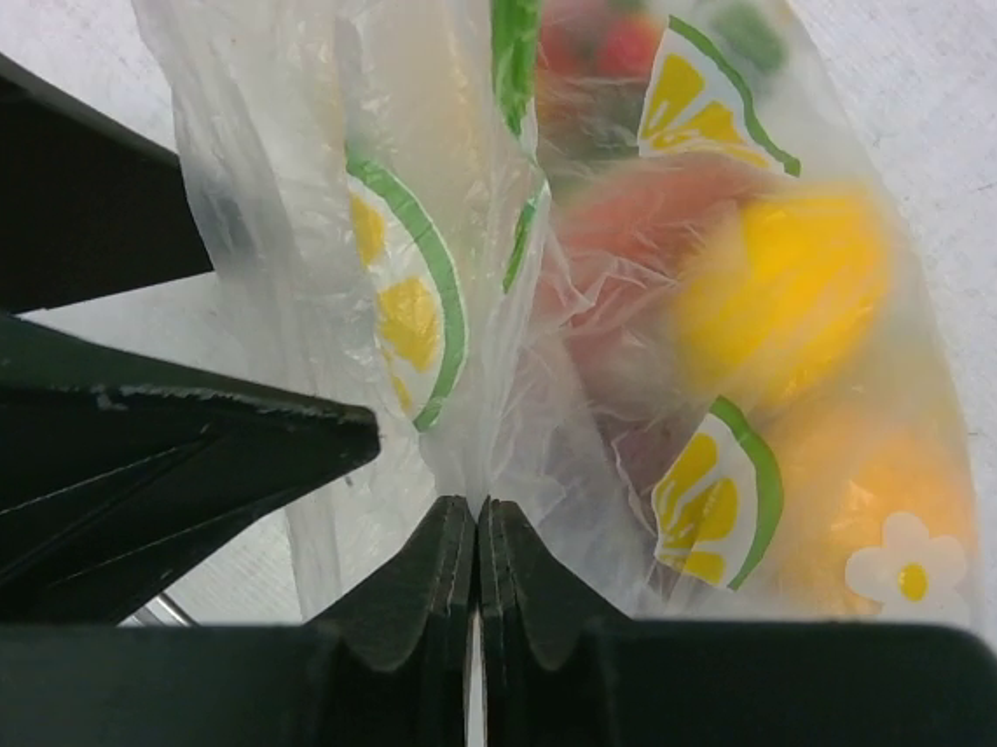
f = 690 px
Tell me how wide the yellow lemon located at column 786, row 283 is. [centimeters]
8.0 cm
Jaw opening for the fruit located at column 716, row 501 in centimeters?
4.3 cm
